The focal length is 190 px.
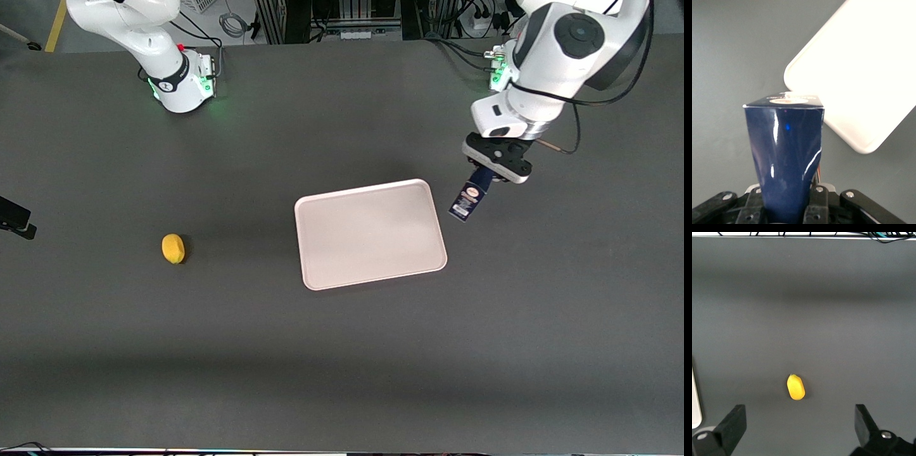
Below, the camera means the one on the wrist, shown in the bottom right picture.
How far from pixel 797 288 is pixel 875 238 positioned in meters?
0.271

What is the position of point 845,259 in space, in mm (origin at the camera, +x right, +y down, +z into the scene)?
(123, -251, 565)

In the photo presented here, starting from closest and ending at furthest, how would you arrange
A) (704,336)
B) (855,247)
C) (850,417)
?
(855,247)
(704,336)
(850,417)

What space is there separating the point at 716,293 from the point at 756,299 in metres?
0.119

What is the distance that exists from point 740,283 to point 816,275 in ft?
0.754

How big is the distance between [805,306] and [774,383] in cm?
26.4

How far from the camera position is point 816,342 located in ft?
1.961

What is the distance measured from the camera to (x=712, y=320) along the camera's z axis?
599mm

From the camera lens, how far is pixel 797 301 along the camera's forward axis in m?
0.583

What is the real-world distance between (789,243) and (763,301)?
0.619 ft

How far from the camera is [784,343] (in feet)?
1.973

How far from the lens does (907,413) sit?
626mm

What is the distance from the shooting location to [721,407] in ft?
2.110

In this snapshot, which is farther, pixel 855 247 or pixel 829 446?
pixel 829 446

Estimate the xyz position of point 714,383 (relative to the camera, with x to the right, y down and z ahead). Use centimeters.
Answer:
(-28.8, 12.6, 62.9)

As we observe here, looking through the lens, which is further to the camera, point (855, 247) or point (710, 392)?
point (710, 392)

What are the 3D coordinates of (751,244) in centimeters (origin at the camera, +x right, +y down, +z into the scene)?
(-15.5, -29.3, 56.9)

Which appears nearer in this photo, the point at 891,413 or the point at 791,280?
the point at 791,280

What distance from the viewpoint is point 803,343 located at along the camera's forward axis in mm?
599

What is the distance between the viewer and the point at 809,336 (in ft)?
1.953

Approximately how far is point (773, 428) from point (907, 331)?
1.747 feet

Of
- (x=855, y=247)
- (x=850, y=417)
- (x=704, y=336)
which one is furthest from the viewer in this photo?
(x=850, y=417)

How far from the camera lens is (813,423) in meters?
0.639
